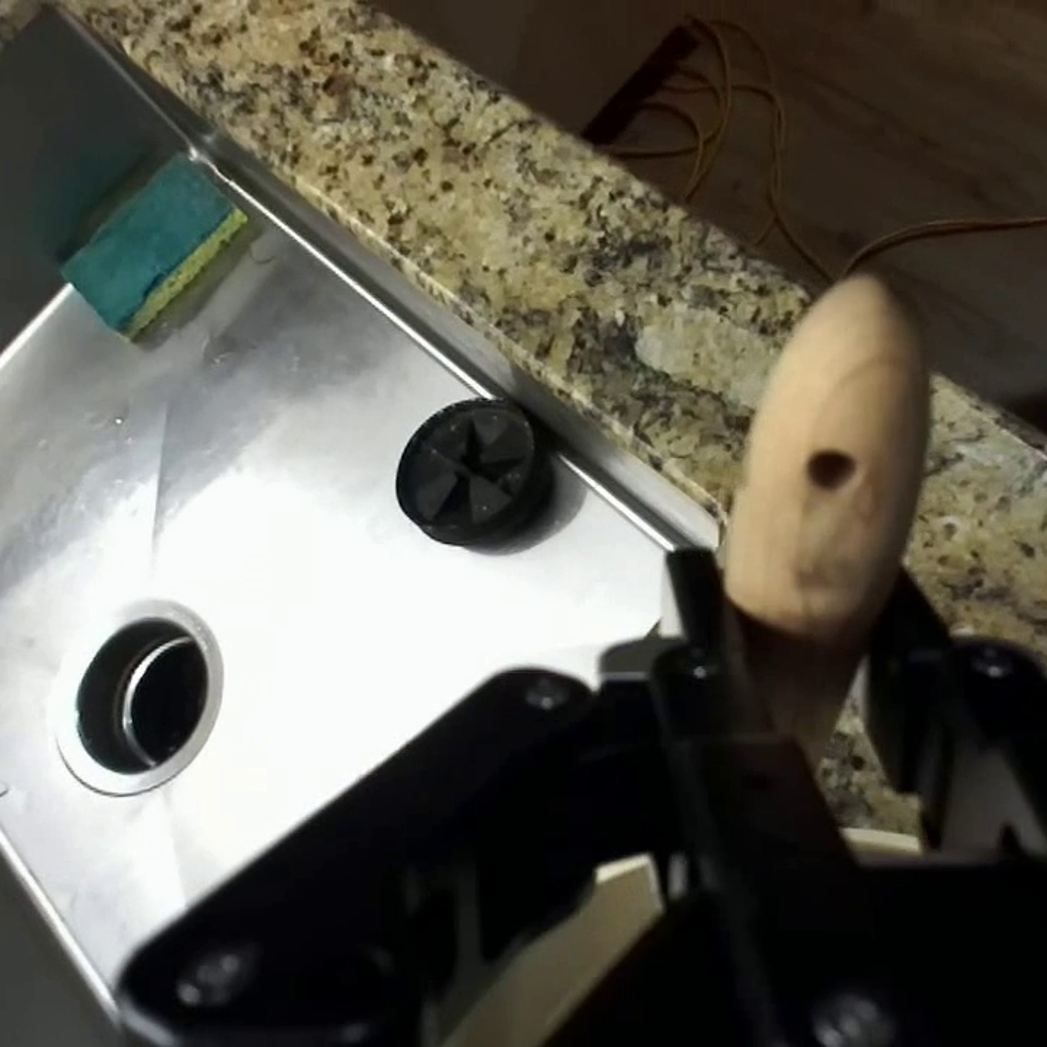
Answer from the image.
From where this photo was taken, how far away is the sponge?
Answer:
Depth: 68.4 centimeters.
Checking: how far is the steel sink from my camera right now?
Answer:
It's 60.7 centimeters away.
What's the end-to-end length of the sponge?
Answer:
It's about 11.0 centimeters long.
What distance separates the sponge at x=157, y=239 from the steel sink at x=287, y=640?
Answer:
It's about 28.1 centimeters.
